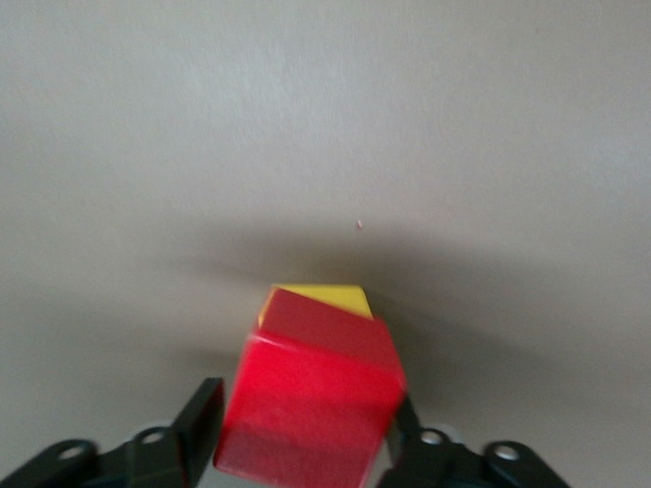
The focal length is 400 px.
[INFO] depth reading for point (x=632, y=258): 21 cm
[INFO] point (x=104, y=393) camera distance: 23 cm
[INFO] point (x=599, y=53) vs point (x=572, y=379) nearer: point (x=599, y=53)
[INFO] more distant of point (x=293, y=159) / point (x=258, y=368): point (x=293, y=159)
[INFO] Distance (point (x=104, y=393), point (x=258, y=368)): 16 cm
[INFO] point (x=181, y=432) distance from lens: 12 cm
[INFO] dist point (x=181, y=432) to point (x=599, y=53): 25 cm
